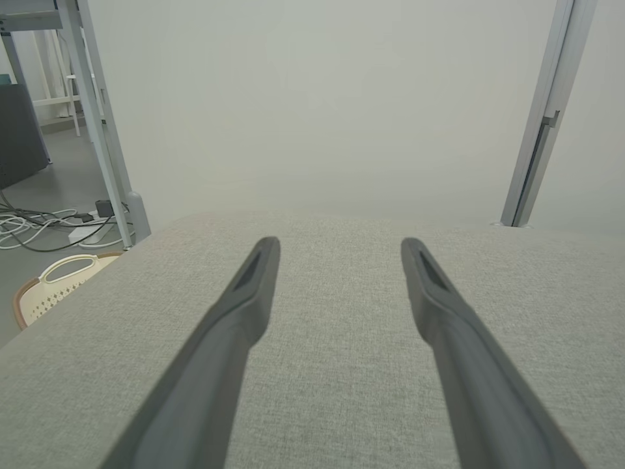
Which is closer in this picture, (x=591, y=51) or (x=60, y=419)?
(x=60, y=419)

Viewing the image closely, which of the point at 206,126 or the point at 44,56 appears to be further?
the point at 44,56

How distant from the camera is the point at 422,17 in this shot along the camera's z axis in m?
0.580

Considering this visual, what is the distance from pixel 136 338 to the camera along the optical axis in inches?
11.20

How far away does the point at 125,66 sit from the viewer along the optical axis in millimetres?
778

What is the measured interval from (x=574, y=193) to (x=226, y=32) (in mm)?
848

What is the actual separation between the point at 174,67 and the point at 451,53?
1.997 ft

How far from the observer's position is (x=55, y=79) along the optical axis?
2.916 metres

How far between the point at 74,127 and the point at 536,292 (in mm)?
3784

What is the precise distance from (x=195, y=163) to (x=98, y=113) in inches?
12.14

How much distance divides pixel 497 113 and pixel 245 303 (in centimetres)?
72.9

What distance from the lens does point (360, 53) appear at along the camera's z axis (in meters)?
0.639

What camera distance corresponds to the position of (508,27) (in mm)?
549

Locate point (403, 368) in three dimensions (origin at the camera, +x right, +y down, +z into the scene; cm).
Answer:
(6.9, 10.2, 23.9)

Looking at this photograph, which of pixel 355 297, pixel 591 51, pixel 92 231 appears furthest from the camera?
pixel 92 231

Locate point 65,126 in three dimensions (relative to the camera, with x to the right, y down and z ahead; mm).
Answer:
(-2185, -958, 2989)

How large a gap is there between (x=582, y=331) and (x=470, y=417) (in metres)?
0.286

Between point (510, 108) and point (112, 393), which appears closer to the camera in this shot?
point (112, 393)

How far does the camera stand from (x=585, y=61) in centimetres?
53.7

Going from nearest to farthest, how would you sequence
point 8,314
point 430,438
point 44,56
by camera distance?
point 430,438, point 8,314, point 44,56

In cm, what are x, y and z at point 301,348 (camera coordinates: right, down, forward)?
(-0.8, 9.2, 26.4)

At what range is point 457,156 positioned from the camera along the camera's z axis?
27.00 inches

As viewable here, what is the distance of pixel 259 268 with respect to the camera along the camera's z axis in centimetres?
9.0
